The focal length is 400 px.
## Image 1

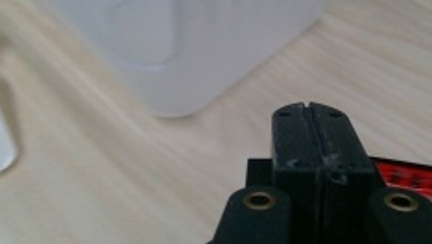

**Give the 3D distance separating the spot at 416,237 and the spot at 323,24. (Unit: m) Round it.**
0.20 m.

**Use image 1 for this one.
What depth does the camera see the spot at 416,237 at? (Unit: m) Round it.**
0.06 m.

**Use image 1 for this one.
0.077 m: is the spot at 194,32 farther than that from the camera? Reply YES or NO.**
YES.

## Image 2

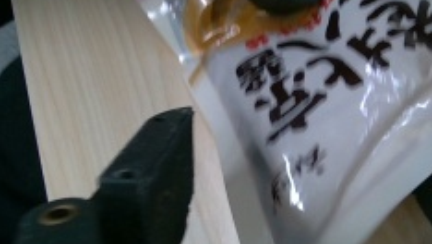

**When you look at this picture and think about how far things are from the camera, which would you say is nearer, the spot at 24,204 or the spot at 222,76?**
The spot at 222,76.

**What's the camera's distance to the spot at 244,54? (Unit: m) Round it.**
0.13 m.

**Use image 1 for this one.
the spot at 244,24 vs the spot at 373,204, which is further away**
The spot at 244,24.

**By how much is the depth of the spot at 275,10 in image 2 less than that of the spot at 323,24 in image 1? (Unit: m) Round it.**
0.12 m.

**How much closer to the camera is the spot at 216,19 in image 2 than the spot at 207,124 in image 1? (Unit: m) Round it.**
0.07 m.

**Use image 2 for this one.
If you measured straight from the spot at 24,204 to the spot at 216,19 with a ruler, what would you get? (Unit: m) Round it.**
0.17 m.

